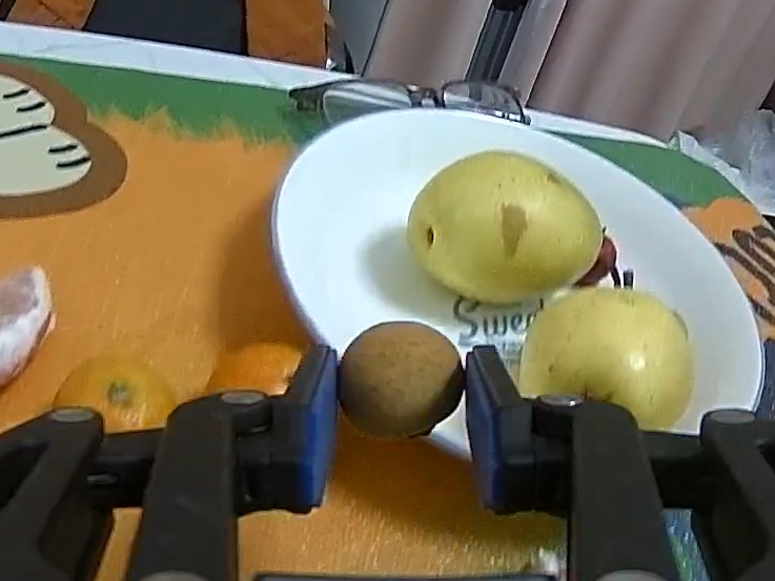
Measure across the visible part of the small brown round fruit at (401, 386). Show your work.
Actual size ≈ 2.2 cm
Edge pixels: (401, 322), (401, 438)
Size in the image = 438 − 322 = 116 px
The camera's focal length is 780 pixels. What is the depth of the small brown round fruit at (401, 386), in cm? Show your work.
Distance = focal length × actual size ÷ size in the image = 780 × 2.2 ÷ 116 = 14.8 cm
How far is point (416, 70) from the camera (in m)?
1.693
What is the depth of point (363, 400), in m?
0.140
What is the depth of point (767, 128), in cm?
189.6
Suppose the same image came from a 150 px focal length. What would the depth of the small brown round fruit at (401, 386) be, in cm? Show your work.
Distance = focal length × actual size ÷ size in the image = 150 × 2.2 ÷ 116 = 2.8 cm
